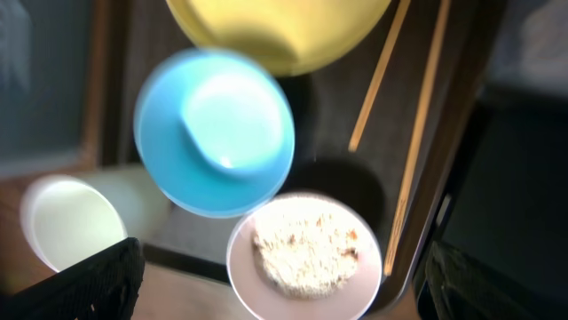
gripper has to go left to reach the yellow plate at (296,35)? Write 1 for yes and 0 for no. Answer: 0
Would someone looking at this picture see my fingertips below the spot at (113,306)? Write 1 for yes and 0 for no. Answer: 0.
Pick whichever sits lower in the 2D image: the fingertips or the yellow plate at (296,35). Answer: The fingertips.
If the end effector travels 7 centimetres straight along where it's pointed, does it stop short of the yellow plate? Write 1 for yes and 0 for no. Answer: 1
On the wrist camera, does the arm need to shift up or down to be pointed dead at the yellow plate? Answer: Up.
